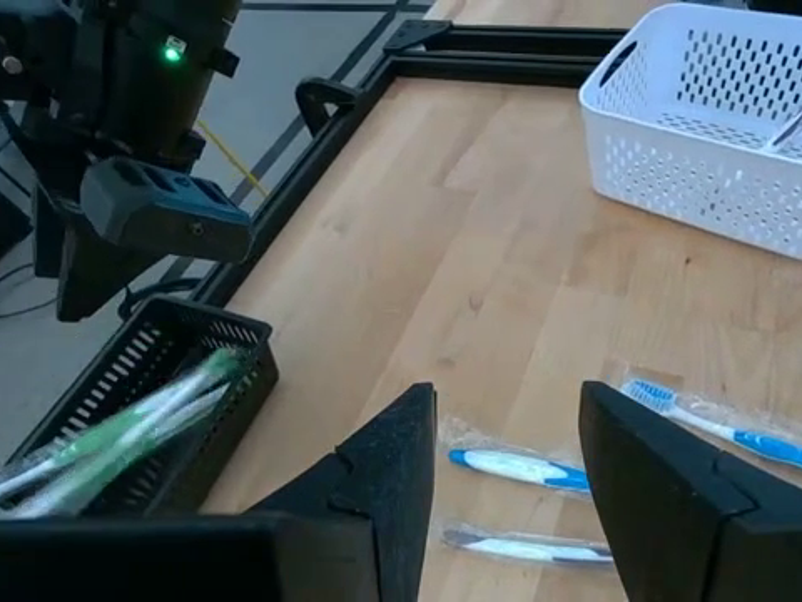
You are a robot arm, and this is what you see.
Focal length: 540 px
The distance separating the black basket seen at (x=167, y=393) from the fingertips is 322 millimetres.
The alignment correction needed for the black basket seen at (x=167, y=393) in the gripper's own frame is 202 millimetres to the left and 122 millimetres down.
